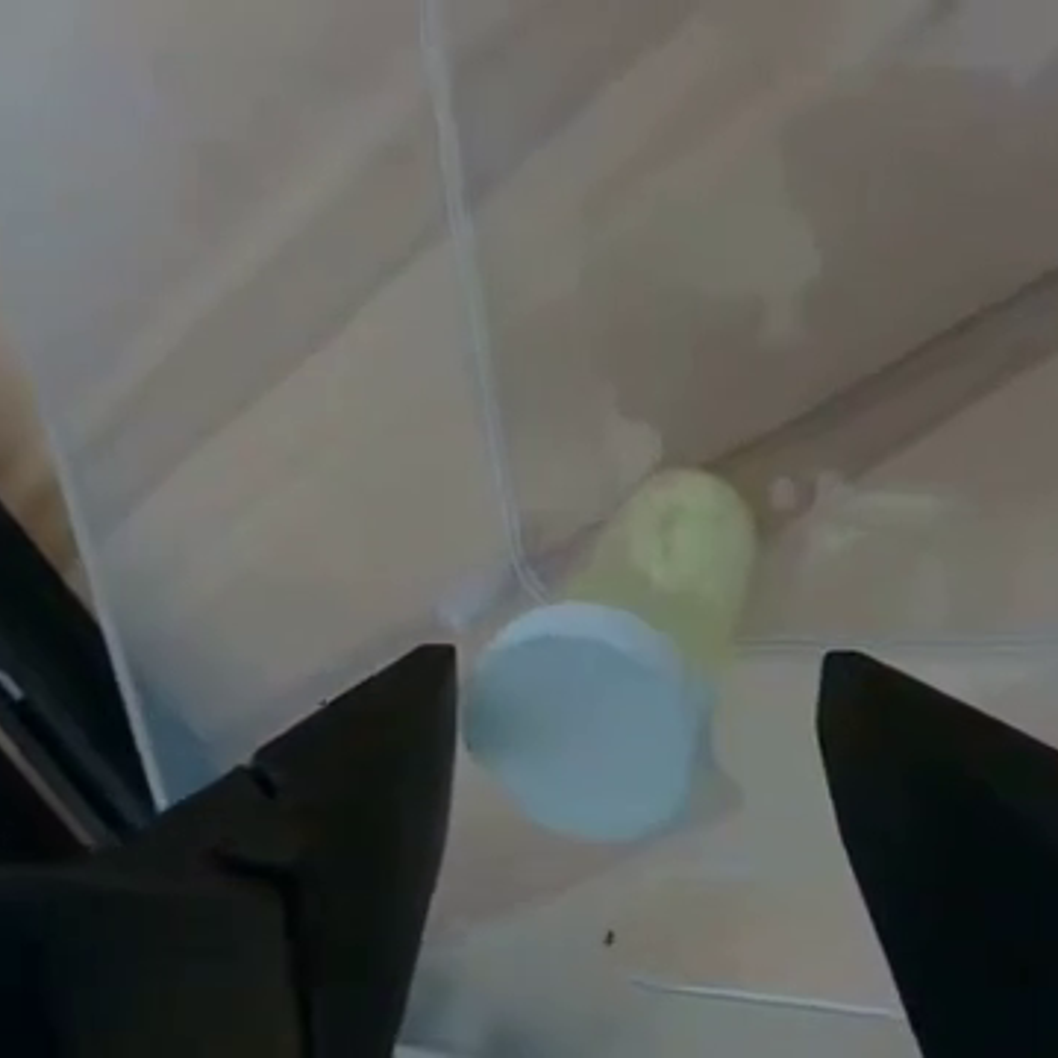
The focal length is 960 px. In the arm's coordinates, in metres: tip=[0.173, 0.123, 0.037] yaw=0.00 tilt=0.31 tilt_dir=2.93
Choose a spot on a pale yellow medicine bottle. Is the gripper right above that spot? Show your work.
Pale yellow medicine bottle: at (671, 559)
Where the gripper would land: (657, 704)
Offset right in the image ≈ -0.004 m
Offset up in the image ≈ 0.009 m
Image right, in the arm's axes = (cos(yaw), sin(yaw)) = (cos(0.00), sin(0.00)) = (1.000, 0.000)
Image up, in the arm's axes = (-sin(yaw), cos(yaw)) = (0.000, 1.000)
Move = offset right * image right + offset up * image up = -0.004 * (1.000, 0.000) + 0.009 * (0.000, 1.000) = (-0.004, 0.009) m
Target = tip + move = (0.173, 0.123) + (-0.004, 0.009) = (0.169, 0.132) m
Distance to move = sqrt((-0.004)^2 + 0.009^2) = 0.010 m
Lined up (within 0.02 m)? 0.010 < 0.02, so yes
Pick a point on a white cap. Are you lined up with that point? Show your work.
White cap: at (577, 721)
Where the gripper would land: (657, 704)
Offset right in the image ≈ -0.008 m
Offset up in the image ≈ 0.000 m
Image right, in the arm's axes = (cos(yaw), sin(yaw)) = (cos(0.00), sin(0.00)) = (1.000, 0.000)
Image up, in the arm's axes = (-sin(yaw), cos(yaw)) = (0.000, 1.000)
Move = offset right * image right + offset up * image up = -0.008 * (1.000, 0.000) + 0.000 * (0.000, 1.000) = (-0.008, 0.000) m
Target = tip + move = (0.173, 0.123) + (-0.008, 0.000) = (0.165, 0.123) m
Distance to move = sqrt((-0.008)^2 + 0.000^2) = 0.008 m
Lined up (within 0.02 m)? 0.008 < 0.02, so yes
